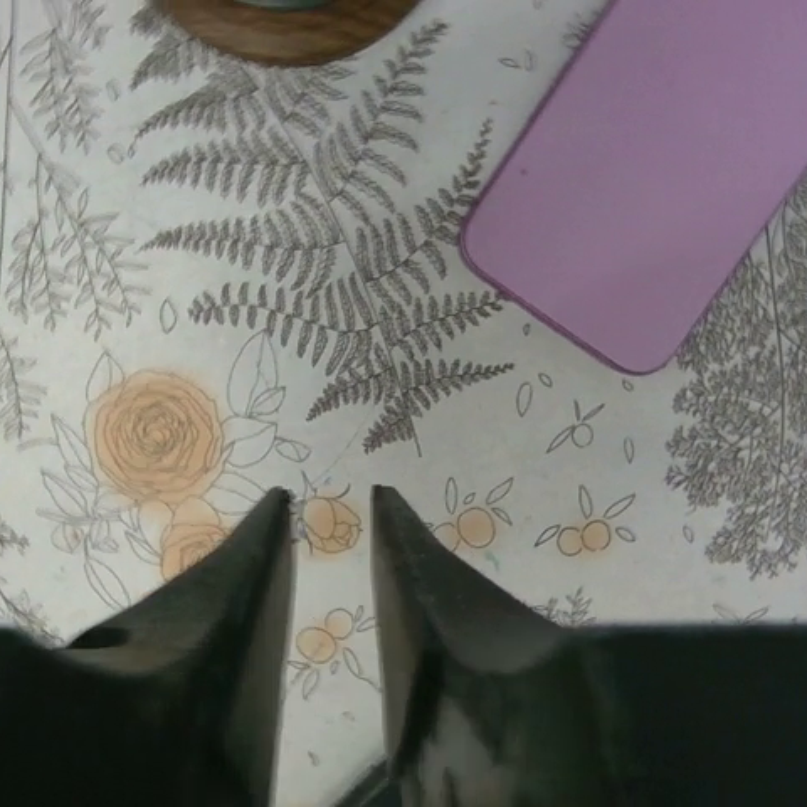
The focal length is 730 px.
How far is it from the fingertips to the wooden disc? Tell me briefly. -> The gap is 12.6 centimetres.
How far does the hand need to go straight ahead to be even with the phone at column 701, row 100? Tell me briefly. -> The phone: 11.3 centimetres.
Q: lateral offset of the phone from the end effector's fingertips. Tell me briefly. -> 10.3 centimetres to the right.
